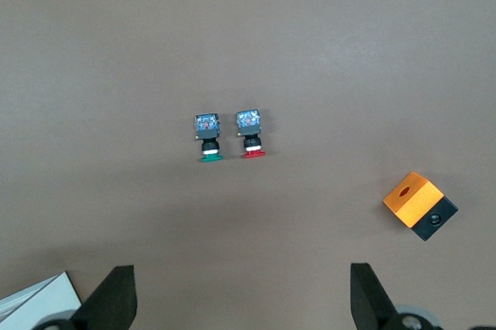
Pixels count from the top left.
Prompt: Set the gripper width for the orange block: how wide is it?
(a) 7.1 cm (b) 39.5 cm (c) 12.5 cm (d) 22.2 cm
Response: (a) 7.1 cm

Prompt: Give me the range from the camera to the orange block.
(a) 34.5 cm (b) 87.3 cm (c) 54.9 cm
Response: (c) 54.9 cm

